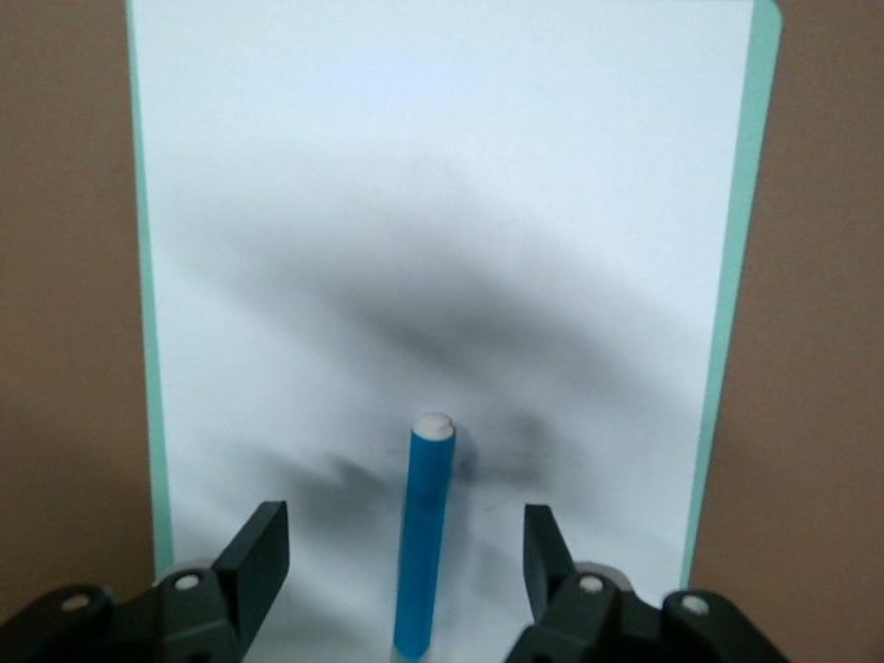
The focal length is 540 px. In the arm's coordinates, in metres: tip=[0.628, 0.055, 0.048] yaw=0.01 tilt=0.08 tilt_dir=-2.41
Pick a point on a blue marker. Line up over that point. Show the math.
Blue marker: pixel (431, 452)
Spot straight below the gripper: (420, 478)
Error right in the image ≈ 0.004 m
Error up in the image ≈ 0.010 m
Image right, in the arm's axes = (cos(yaw), sin(yaw)) = (cos(0.01), sin(0.01)) = (1.000, 0.010)
Image up, in the arm's axes = (-sin(yaw), cos(yaw)) = (-0.010, 1.000)
Move = error right × image right + error up × image up = 0.004 × (1.000, 0.010) + 0.010 × (-0.010, 1.000) = (0.004, 0.010) m
Goal = tip + move = (0.628, 0.055) + (0.004, 0.010) = (0.632, 0.065) m
Length of the move = √(0.004² + 0.010²) = 0.011 m
Lined up before moving (within 0.02 m)? 0.011 < 0.02, so yes
